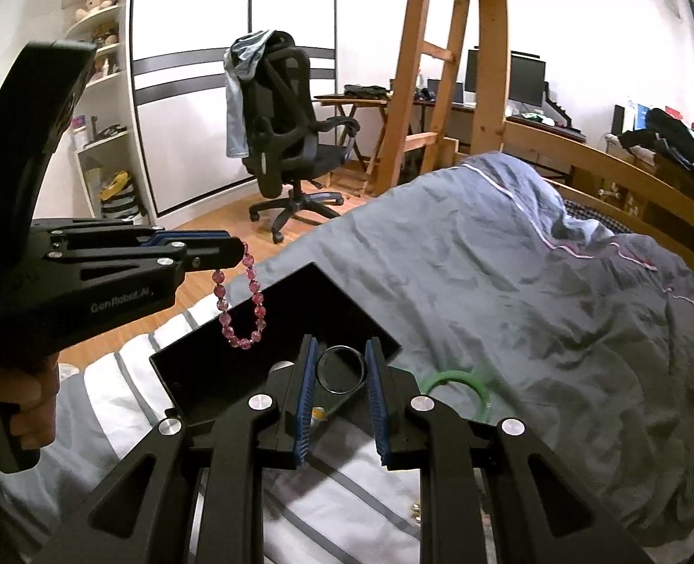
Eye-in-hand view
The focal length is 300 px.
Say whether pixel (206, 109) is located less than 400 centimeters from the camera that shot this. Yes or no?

yes

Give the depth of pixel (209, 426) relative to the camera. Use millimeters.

Looks like 70 millimeters.

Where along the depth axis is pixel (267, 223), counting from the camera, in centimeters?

Roughly 171.4 centimeters from the viewpoint.

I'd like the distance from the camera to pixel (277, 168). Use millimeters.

The depth is 1341 millimeters.

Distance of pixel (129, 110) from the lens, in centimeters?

Its depth is about 118.0 centimeters.

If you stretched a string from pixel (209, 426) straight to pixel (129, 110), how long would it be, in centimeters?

Close to 196.0 centimeters.

